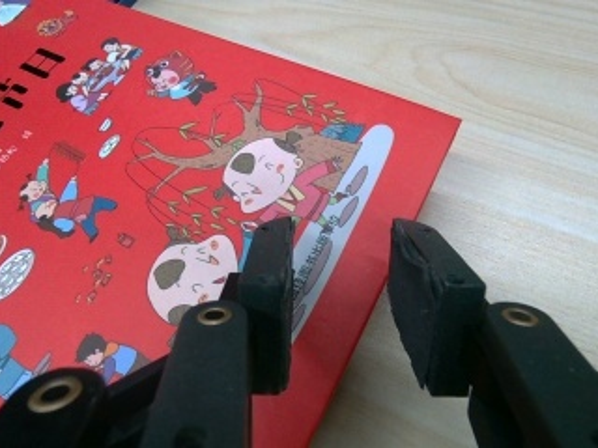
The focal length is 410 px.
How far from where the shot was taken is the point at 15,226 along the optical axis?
0.421 feet

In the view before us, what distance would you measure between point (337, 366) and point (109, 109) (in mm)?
120

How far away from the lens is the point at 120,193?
13.0 cm

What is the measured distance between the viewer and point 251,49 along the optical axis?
5.98 inches

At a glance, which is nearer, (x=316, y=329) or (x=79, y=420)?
(x=79, y=420)

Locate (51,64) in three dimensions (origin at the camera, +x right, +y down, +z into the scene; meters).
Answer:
(-0.097, -0.063, 0.160)

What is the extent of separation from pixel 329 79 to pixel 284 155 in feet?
0.115

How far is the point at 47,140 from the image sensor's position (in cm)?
14.2

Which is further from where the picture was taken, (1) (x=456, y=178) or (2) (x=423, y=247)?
(1) (x=456, y=178)

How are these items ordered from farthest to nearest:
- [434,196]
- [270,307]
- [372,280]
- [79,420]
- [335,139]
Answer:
[434,196] > [335,139] > [372,280] > [270,307] > [79,420]

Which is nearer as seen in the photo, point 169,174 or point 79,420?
point 79,420

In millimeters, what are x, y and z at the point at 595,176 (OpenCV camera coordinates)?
(111, -18, 149)

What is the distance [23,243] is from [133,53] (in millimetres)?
82

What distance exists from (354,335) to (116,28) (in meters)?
0.153

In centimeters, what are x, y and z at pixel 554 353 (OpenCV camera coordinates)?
(3.7, 1.9, 5.7)

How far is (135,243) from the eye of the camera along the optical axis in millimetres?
122

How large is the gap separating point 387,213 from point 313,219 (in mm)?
26

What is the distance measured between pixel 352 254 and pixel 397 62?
11.8cm

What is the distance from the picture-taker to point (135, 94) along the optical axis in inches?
5.83

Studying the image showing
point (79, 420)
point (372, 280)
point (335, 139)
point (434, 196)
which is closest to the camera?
point (79, 420)

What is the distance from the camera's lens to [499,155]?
158 mm

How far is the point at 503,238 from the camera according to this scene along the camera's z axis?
0.143m

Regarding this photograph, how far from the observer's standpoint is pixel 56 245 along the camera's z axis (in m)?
0.124
